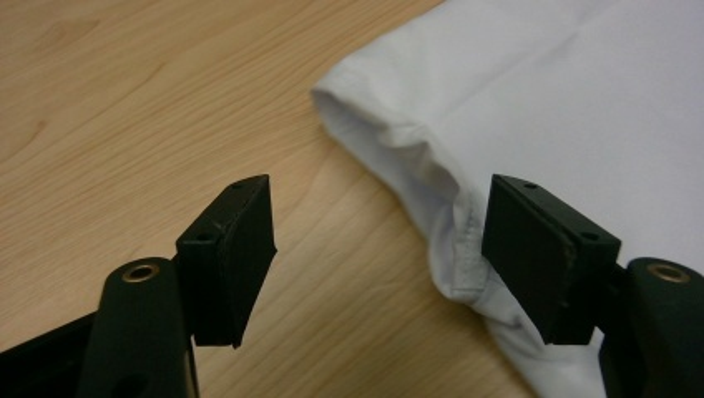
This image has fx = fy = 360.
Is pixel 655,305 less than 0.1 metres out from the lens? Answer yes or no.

yes

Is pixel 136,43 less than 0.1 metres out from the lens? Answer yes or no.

no

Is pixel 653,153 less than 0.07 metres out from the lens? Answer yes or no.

no

